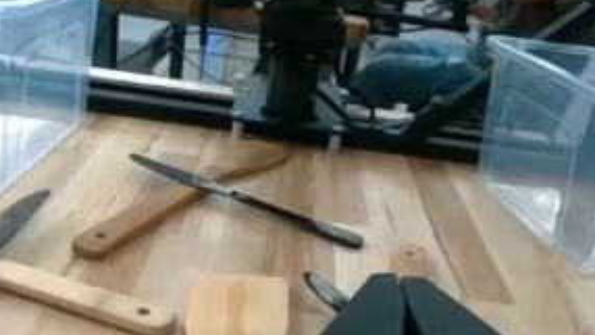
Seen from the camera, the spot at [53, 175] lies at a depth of 0.539 m.
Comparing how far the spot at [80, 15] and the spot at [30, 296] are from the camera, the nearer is the spot at [30, 296].
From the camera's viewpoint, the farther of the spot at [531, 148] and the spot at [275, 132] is the spot at [275, 132].
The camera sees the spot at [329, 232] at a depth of 0.483 m.
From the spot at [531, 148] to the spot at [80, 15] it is 0.430 m.
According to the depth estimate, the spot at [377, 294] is 0.096 m from the camera.
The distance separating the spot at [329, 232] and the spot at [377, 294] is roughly 0.389 m.
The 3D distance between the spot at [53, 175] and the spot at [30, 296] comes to 0.183 m.
